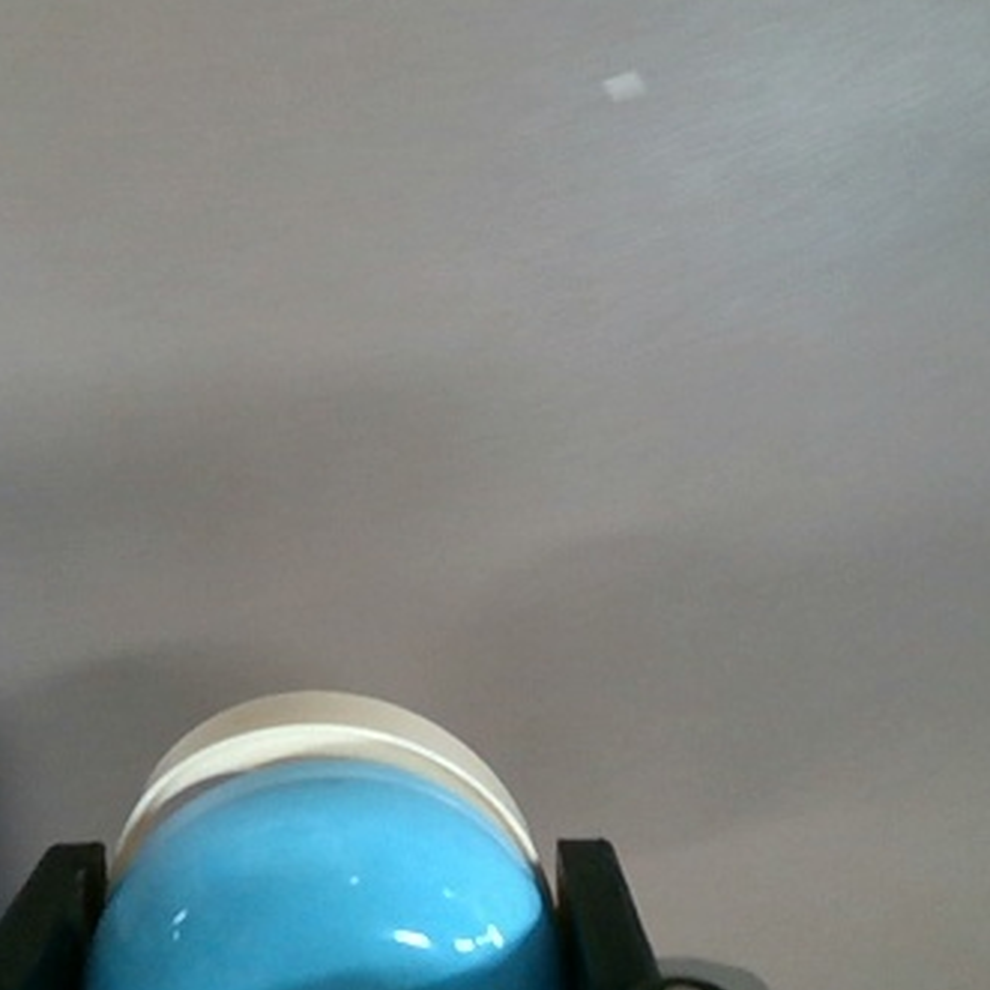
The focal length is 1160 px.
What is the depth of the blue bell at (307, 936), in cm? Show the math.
Physical span ≈ 5.2 cm
Edge pixels: (97, 936), (557, 936)
Apparent span = 557 - 97 = 460 px
Distance = focal length · physical span / apparent span = 1160 · 5.2 / 460 = 13.1 cm
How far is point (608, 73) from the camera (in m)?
0.23
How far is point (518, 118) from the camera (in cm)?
22.9
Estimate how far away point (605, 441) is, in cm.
23.7
